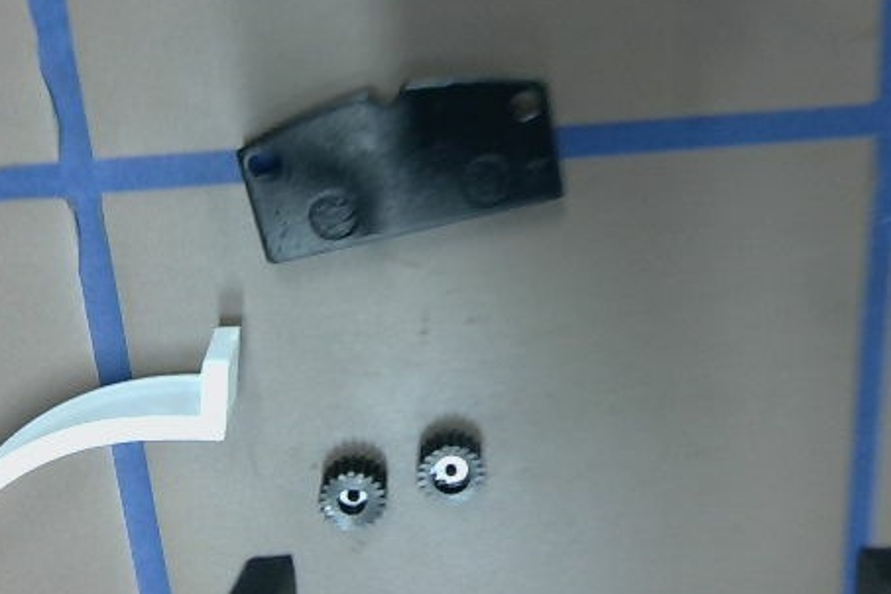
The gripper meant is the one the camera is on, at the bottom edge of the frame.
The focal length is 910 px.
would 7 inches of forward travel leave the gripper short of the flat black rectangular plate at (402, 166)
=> no
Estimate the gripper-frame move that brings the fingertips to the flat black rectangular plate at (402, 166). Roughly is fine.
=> left by 4 centimeters, up by 7 centimeters and forward by 11 centimeters
